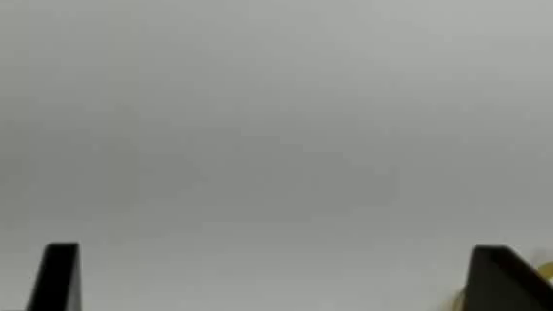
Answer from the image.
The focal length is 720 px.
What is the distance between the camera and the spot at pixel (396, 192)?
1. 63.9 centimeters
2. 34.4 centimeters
1
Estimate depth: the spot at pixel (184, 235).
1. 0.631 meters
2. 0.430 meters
1
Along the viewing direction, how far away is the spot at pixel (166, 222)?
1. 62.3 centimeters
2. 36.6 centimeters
1
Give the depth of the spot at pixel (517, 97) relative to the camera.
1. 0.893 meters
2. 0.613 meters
2
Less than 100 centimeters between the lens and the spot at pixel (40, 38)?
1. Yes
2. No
1
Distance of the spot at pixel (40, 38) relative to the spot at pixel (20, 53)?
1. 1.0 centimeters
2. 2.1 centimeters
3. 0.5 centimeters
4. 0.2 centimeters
2
